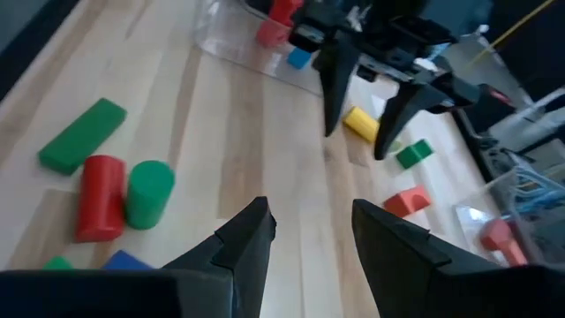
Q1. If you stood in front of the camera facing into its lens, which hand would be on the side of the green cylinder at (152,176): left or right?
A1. right

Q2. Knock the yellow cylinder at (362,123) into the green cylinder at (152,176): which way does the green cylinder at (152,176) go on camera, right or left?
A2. left

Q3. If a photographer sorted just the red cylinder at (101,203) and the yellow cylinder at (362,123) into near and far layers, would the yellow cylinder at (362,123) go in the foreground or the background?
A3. the background

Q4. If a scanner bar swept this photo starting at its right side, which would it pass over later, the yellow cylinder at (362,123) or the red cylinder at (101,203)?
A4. the red cylinder

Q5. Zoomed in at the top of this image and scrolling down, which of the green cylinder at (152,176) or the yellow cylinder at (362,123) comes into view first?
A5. the yellow cylinder

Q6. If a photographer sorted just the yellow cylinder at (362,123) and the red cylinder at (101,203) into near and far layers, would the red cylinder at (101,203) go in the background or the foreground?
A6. the foreground

